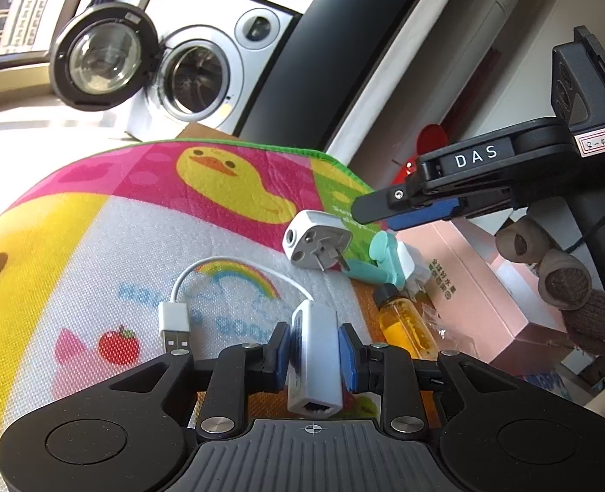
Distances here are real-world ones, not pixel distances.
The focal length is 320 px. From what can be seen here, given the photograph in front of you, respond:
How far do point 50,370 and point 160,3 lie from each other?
166.0 cm

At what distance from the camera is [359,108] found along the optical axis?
1.134 m

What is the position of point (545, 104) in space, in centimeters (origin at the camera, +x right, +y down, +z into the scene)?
(129.7, -77.4, 123.8)

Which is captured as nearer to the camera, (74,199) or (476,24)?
(74,199)

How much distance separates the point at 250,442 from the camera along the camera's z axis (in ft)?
0.178

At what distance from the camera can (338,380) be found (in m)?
0.121

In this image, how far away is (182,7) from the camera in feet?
3.475

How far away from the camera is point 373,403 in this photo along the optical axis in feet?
0.537

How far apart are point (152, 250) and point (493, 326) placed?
0.846ft

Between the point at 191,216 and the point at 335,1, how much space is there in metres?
1.186

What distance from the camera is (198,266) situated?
18.0 cm

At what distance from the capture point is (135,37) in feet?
3.322

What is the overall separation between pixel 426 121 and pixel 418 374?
148.5 centimetres

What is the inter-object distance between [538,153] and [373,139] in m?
1.363

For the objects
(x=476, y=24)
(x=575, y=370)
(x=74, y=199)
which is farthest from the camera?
(x=575, y=370)

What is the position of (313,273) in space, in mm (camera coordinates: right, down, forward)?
(8, 21, 239)

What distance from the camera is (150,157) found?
0.257 meters

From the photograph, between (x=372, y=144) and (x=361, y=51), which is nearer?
(x=361, y=51)

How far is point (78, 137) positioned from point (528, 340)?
1704mm

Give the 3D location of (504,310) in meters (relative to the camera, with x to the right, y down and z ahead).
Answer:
(0.164, 0.052, 0.222)

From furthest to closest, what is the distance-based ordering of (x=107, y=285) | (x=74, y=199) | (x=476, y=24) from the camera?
(x=476, y=24) > (x=74, y=199) > (x=107, y=285)

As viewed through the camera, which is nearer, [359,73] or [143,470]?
[143,470]

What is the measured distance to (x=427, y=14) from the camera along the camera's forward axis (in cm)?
90.4
